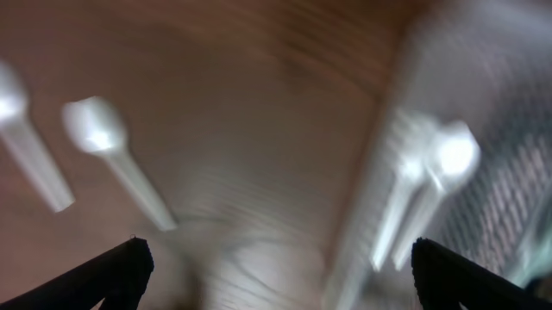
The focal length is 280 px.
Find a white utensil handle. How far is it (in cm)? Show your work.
Location: (119, 159)
Opposite edges: (114, 153), (170, 229)
Apparent size = √((170 - 114)² + (229 - 153)²) = 94 px
Actual size ≈ 10.5 cm
Depth = focal length × actual size / apparent size = 280 × 10.5 / 94 = 31.3 cm
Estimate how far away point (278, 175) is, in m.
0.316
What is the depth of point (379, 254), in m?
0.332
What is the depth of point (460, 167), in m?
0.317
